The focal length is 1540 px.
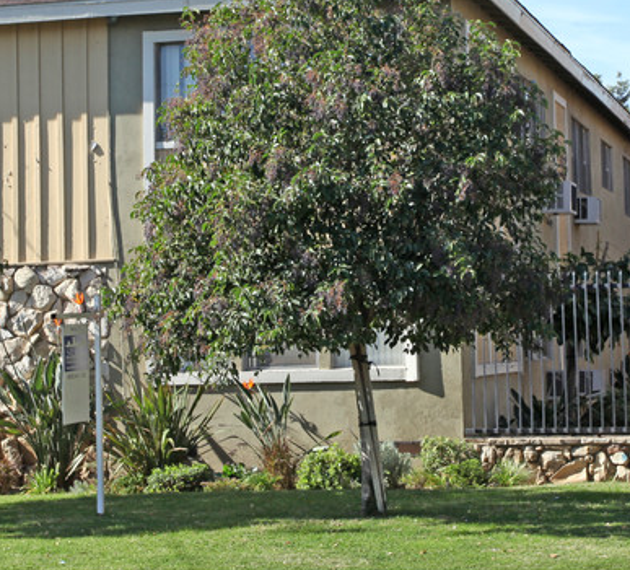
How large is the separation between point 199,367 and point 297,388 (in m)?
3.03

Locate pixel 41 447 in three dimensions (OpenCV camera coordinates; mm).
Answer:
(-3448, 2042, 19391)

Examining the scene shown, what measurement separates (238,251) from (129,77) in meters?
6.78

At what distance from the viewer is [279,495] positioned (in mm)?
17265

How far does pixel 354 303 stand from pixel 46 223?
7.65 metres

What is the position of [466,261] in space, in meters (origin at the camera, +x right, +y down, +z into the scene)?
(1.33, -0.21, 13.64)

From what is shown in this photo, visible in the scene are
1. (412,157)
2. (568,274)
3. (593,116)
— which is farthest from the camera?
(593,116)

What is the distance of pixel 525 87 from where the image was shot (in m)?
14.8

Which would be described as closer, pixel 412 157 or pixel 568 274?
pixel 412 157

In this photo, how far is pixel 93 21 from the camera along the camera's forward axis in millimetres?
20442

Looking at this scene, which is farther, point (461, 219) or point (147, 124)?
point (147, 124)

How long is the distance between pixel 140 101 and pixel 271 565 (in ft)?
31.0

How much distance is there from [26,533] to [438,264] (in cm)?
476

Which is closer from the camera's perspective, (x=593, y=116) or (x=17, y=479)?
(x=17, y=479)

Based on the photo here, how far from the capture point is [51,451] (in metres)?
19.4

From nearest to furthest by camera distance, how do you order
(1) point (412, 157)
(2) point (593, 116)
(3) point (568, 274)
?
(1) point (412, 157)
(3) point (568, 274)
(2) point (593, 116)

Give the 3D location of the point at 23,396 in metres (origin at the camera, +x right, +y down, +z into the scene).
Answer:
(-3.73, 1.43, 19.63)

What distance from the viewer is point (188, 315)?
1447cm

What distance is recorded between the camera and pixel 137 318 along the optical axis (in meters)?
15.4

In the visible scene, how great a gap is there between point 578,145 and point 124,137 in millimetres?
10130

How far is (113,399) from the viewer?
64.6ft

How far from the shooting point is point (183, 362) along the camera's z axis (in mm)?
16008

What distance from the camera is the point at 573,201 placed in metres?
25.3
